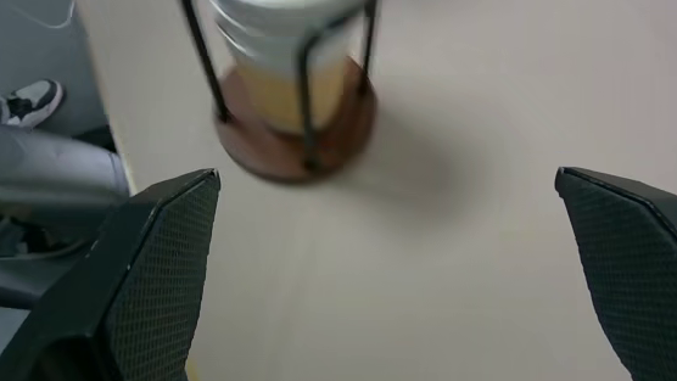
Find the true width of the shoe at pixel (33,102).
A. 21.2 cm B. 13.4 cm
B.
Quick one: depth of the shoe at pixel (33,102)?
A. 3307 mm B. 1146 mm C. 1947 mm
B.
